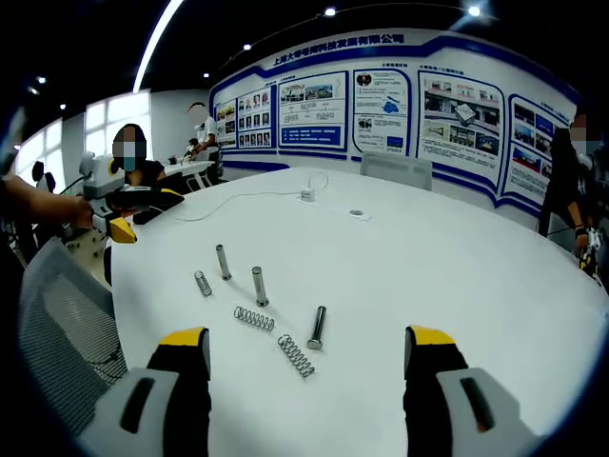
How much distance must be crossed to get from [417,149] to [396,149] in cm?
23.9

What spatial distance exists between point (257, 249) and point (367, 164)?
944 mm

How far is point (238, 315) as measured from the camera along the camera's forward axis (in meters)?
0.23

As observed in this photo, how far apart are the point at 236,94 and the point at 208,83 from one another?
1389mm

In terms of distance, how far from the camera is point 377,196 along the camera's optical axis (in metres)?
0.72

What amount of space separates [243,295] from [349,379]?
0.595 ft

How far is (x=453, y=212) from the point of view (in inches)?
23.97

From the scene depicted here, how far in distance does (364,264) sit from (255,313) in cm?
20.2

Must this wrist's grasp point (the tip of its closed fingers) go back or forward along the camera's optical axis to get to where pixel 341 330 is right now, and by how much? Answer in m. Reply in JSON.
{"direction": "forward", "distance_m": 0.092}

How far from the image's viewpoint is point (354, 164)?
2276 mm

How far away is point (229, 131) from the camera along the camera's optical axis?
355.1 cm

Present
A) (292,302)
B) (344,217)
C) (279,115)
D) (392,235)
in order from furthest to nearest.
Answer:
(279,115), (344,217), (392,235), (292,302)

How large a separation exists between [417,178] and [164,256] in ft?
3.90

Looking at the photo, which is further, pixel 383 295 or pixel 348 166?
pixel 348 166

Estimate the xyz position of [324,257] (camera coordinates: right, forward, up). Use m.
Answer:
(0.030, 0.358, -0.037)

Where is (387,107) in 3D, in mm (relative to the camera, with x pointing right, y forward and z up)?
(856, 1711, 1391)

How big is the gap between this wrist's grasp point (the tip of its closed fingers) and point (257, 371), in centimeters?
10.3

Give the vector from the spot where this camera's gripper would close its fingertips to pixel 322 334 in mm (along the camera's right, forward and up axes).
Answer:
(12, 88, -52)

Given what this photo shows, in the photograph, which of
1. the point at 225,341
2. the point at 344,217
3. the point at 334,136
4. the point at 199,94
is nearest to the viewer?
the point at 225,341

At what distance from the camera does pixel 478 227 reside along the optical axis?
50.4 cm

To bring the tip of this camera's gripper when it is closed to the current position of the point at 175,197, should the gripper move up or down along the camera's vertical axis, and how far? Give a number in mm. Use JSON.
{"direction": "up", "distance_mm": 130}

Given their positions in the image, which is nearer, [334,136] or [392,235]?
[392,235]

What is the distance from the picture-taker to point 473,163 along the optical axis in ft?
4.48

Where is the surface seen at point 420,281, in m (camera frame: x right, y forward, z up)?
(0.186, 0.292, -0.074)

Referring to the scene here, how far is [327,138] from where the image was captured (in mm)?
2345

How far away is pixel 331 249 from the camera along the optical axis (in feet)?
1.25
